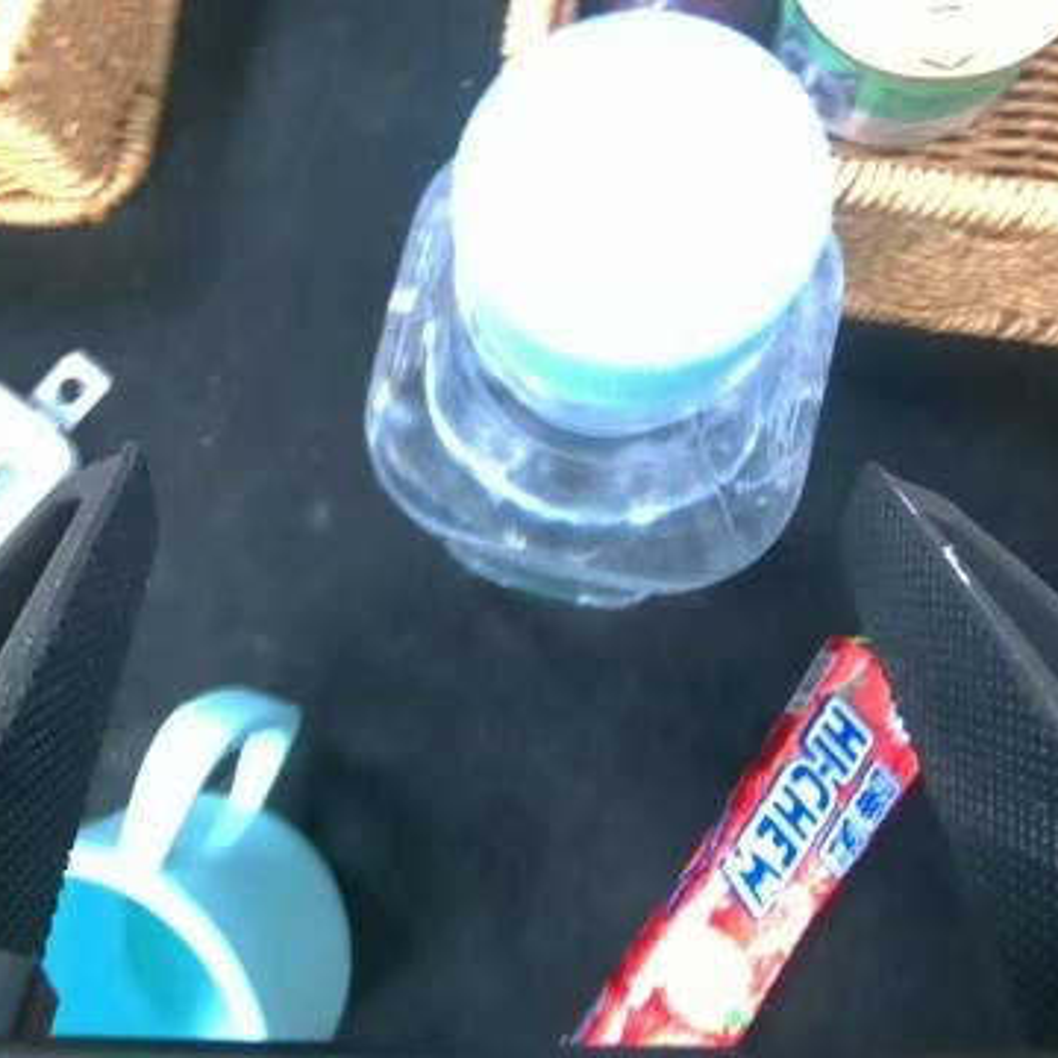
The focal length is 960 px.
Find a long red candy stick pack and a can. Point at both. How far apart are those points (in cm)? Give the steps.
Long red candy stick pack: at (827, 780), depth ~ 21.6 cm
Can: at (906, 63), depth ~ 20.7 cm
Gap across the image ~ 15.9 cm
Depth gap = 21.6 - 20.7 = 0.9 cm
Straight-line distance = sqrt(gap across the image**2 + depth gap**2) = sqrt(15.9**2 + 0.9**2) = 15.9 cm
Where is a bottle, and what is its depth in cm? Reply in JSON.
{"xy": [656, 312], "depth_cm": 8.7}
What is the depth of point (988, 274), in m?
0.210
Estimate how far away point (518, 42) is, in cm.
19.0
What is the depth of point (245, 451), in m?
0.258
